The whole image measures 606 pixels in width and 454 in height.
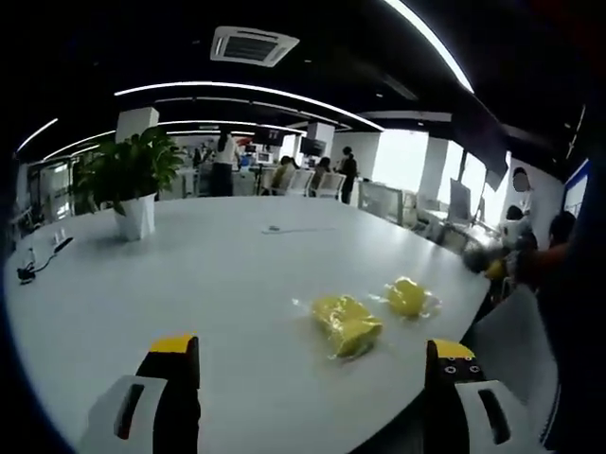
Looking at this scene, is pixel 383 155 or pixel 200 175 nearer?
pixel 200 175

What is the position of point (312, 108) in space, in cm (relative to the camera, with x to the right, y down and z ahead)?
(-0.1, -355.3, 436.1)

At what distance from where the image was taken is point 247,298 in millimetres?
314

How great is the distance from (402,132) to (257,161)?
362.8 centimetres

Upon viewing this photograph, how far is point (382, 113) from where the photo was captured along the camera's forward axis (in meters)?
3.53

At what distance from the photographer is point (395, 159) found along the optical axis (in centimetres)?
440.0

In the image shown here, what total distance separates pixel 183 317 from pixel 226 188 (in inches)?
105.24

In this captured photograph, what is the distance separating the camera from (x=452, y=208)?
838mm

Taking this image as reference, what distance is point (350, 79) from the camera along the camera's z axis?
8.482ft

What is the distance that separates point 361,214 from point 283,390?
0.97m

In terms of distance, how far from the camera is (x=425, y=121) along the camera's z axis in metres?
3.35

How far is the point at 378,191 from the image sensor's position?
153.7 cm

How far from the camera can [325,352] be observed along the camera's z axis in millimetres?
243

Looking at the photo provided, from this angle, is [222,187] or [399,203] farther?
[222,187]

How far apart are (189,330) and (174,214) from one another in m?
0.54

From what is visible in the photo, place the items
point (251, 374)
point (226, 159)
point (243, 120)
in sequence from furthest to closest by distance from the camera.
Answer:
point (243, 120) → point (226, 159) → point (251, 374)

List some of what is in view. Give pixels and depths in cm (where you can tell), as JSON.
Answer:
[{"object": "potted plant", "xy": [133, 184]}, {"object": "blocky silicone block", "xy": [346, 324], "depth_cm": 25.3}, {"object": "large white table", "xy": [189, 274], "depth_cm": 33.0}, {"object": "rounder silicone block", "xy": [407, 296], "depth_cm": 34.0}]

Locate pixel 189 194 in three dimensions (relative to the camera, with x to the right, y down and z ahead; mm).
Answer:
(-2054, -833, 2816)
